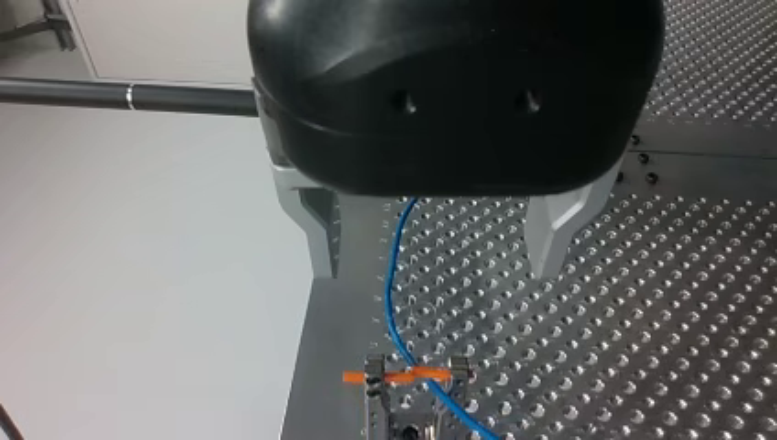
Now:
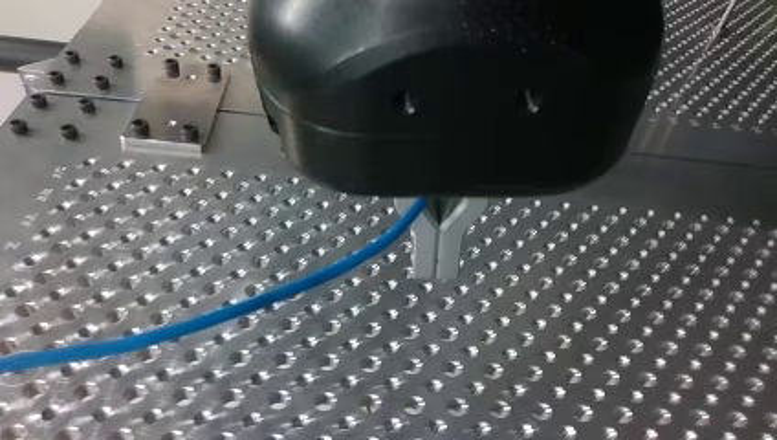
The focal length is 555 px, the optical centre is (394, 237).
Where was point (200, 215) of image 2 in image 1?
[488, 218]
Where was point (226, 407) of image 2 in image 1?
[551, 337]
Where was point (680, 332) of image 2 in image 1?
out of view
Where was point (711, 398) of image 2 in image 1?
out of view
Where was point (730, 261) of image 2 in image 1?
out of view
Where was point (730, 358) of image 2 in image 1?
out of view
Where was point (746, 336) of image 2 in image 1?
out of view
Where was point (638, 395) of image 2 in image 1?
out of view
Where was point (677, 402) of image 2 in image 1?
out of view
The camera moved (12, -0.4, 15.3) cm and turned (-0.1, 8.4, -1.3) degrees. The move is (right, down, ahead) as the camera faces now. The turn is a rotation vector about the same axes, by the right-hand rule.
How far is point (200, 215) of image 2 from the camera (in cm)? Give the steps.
In image 1: (488, 218)
Lens distortion: small
Corrected for the turn = (488, 218) rotated by (0.1, -8.4, 1.3) degrees = (406, 218)
Disparity in x = 406 − 200 = 206 px
Pixels from centre = 406 − 394 = 12 px
Depth = (focal length × move right − pixels from centre × move ahead) ÷ disparity = (555 × 12 − 12 × 15.3) ÷ 206 = (6660 − 183.6) ÷ 206 = 6476.4 ÷ 206 = 31.4 cm
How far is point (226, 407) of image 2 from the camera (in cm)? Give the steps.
In image 1: (551, 337)
Lens distortion: small
Corrected for the turn = (551, 337) rotated by (0.1, -8.4, 1.3) degrees = (464, 336)
Disparity in x = 464 − 226 = 238 px
Pixels from centre = 464 − 394 = 70 px
Depth = (focal length × move right − pixels from centre × move ahead) ÷ disparity = (555 × 12 − 70 × 15.3) ÷ 238 = (6660 − 1071) ÷ 238 = 5589 ÷ 238 = 23.5 cm
